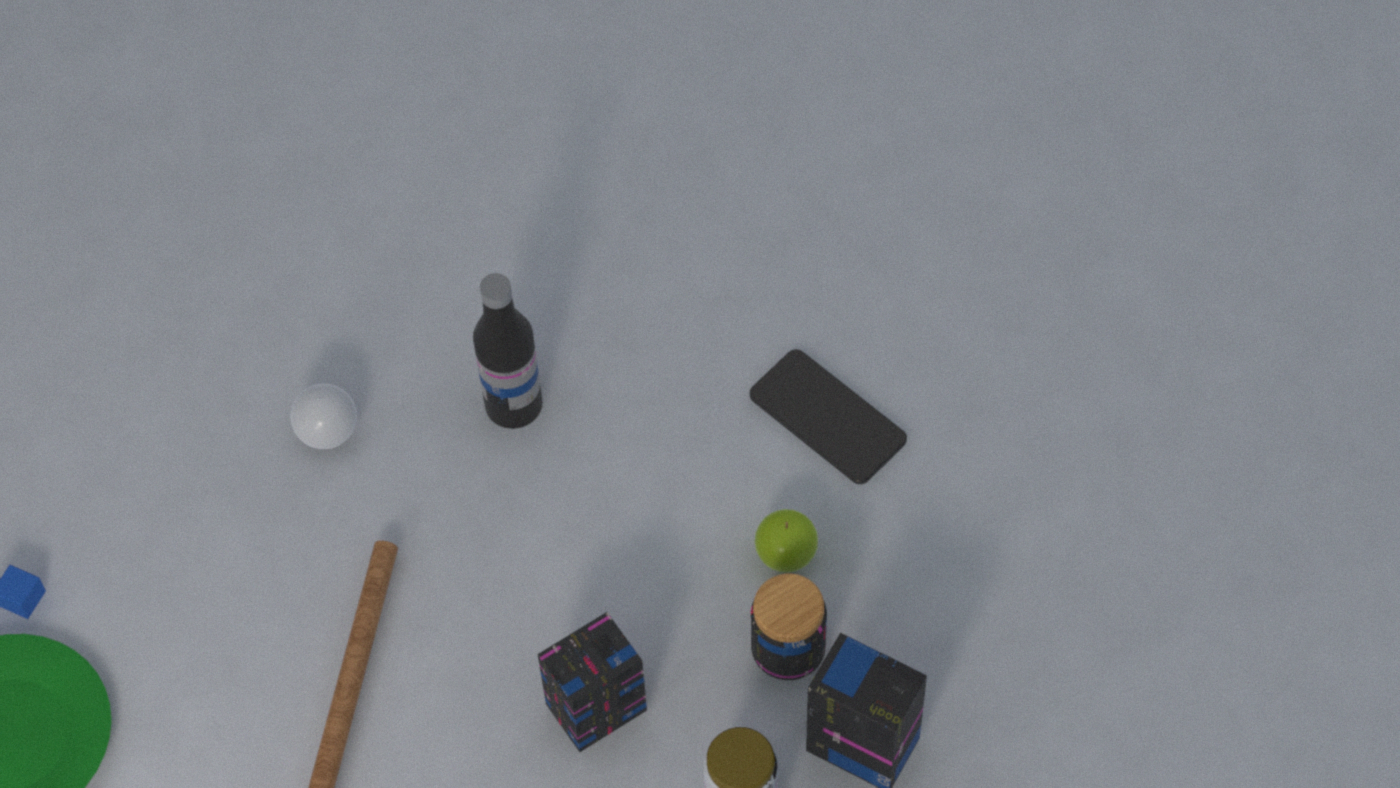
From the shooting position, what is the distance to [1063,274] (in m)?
3.052

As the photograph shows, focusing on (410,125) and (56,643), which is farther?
(410,125)

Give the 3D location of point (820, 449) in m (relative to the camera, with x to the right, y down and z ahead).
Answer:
(0.122, 0.056, 2.946)

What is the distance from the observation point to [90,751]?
2.796 meters

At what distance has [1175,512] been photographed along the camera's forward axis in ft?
9.554

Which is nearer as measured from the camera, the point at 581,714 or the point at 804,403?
the point at 581,714

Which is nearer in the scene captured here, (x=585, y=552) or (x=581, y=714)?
(x=581, y=714)

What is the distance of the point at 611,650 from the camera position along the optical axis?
271.8 centimetres

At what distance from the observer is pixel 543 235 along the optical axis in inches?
121.63

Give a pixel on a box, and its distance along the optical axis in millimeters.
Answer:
[593,681], 2703 millimeters

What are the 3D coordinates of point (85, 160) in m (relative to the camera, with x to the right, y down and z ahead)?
(-0.667, -0.254, 3.149)

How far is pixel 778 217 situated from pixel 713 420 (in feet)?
0.840

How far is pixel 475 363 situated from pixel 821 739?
0.567 meters

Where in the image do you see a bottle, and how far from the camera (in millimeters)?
[506,357], 2851 millimeters

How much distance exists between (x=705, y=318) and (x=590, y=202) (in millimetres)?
191

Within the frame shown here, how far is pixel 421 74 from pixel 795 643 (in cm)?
83.5

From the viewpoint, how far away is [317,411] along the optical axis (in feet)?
9.565

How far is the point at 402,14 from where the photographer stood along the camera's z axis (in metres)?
3.236

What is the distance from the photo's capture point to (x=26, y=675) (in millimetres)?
2844
